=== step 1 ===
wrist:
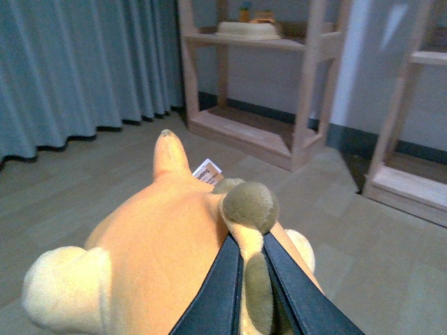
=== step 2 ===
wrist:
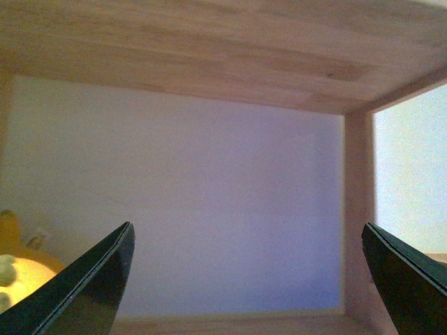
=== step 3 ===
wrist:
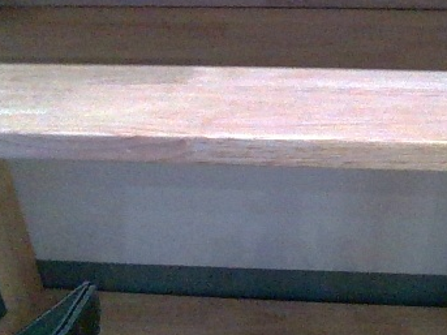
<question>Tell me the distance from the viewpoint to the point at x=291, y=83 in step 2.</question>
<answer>0.427 meters</answer>
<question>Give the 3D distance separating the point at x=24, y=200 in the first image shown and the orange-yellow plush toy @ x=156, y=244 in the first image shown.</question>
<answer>1.094 meters</answer>
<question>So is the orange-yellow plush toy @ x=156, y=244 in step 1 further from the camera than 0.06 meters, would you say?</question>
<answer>yes</answer>
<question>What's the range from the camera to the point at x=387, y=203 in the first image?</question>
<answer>1.011 meters</answer>
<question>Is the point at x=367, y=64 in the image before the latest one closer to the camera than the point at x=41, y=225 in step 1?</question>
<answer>yes</answer>
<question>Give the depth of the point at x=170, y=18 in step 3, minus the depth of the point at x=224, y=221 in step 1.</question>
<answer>0.400 meters</answer>
